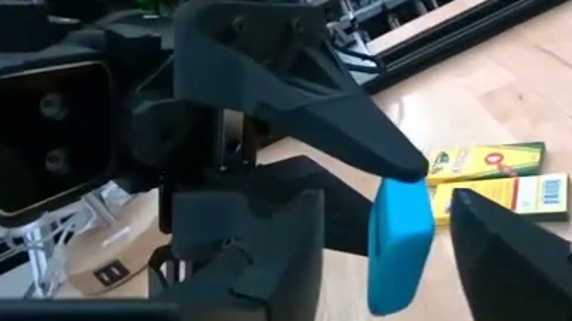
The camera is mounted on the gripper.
Splitting the image down the middle and listing items per half, on which half's list, right or left, does the blue eraser not appear?
Left
Laying a cloth over one half of the frame, left or right, which half leaves the blue eraser uncovered?
Left
